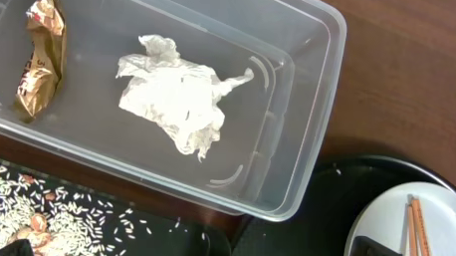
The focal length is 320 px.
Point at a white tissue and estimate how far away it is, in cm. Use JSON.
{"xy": [173, 101], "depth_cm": 29.9}
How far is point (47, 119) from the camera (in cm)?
31.7
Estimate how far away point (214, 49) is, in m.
0.357
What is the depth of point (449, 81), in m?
0.419
